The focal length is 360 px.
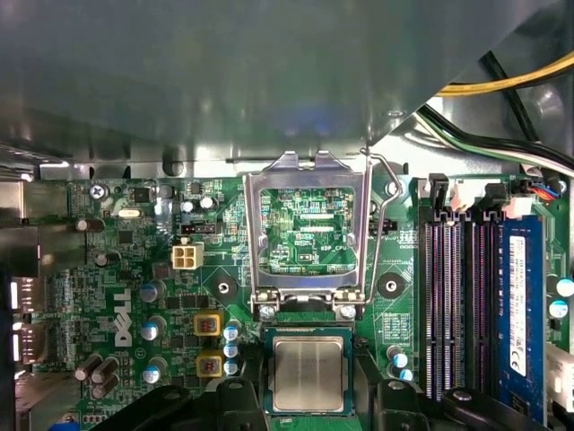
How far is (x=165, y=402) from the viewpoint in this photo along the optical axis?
0.323 ft

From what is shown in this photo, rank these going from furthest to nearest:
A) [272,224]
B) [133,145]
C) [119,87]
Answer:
[272,224] > [133,145] > [119,87]

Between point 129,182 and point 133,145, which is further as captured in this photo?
point 129,182

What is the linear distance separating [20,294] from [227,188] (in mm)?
102

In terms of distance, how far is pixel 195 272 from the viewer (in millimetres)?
159

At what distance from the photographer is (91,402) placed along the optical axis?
0.526ft

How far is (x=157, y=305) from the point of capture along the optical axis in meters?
0.160

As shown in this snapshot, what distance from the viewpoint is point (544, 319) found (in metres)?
0.126

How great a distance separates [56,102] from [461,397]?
0.136 metres

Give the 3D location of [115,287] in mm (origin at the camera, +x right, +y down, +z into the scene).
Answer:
(-78, 31, 160)

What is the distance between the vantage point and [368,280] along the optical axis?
6.16 inches

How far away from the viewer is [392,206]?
15.8 cm

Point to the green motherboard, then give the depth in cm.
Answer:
(135, 270), 15.9 cm

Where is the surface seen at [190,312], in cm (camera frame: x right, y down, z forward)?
(-4.4, 4.2, 15.9)

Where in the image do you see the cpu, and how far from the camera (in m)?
(307,372), 0.150 m

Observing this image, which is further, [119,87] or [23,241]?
[23,241]

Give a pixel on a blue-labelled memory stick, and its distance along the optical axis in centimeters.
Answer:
(525, 314), 13.4 centimeters

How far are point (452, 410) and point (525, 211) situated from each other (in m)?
0.081

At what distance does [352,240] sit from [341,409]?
0.073 metres

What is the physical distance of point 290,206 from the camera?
0.158m
